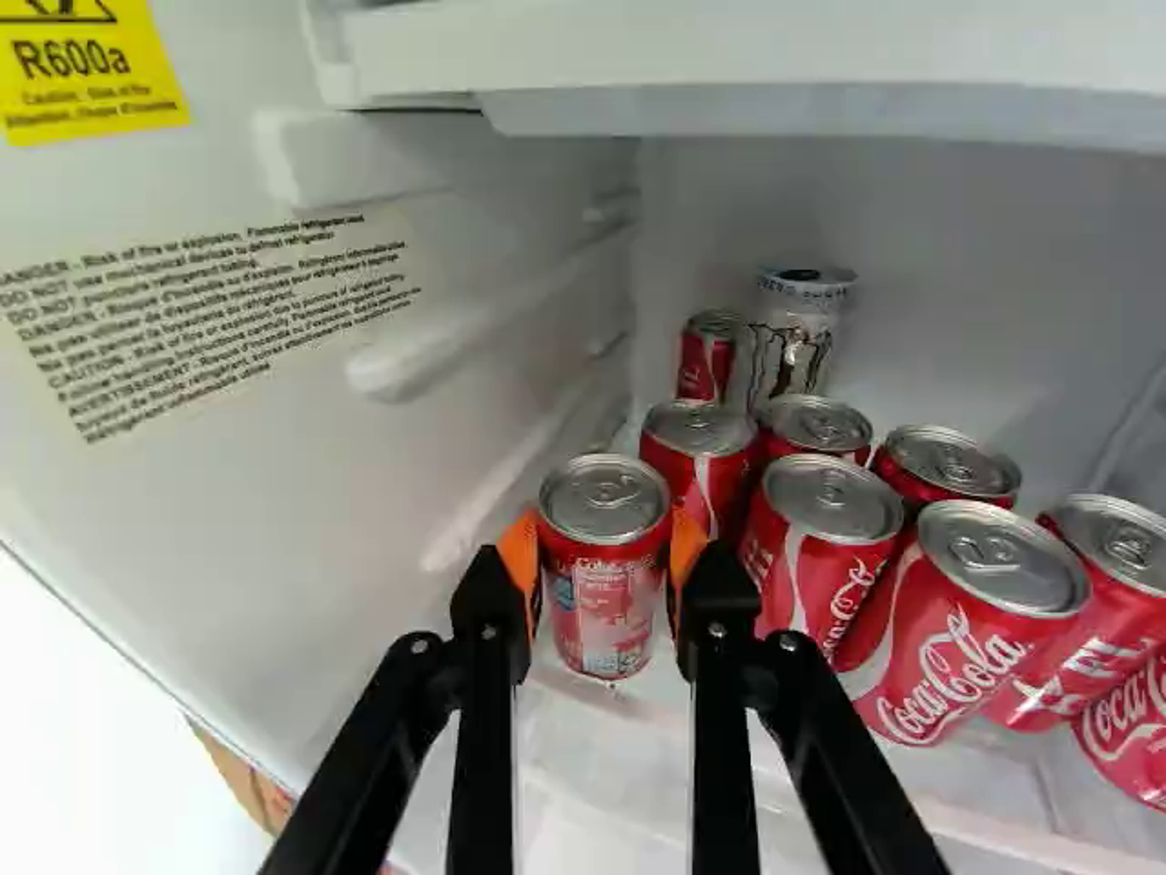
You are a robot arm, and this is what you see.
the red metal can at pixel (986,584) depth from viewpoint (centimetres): 14
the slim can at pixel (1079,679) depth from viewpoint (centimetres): 17
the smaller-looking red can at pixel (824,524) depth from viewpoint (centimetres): 16
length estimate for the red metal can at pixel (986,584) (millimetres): 107
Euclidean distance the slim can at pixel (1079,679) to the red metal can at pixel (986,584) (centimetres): 8
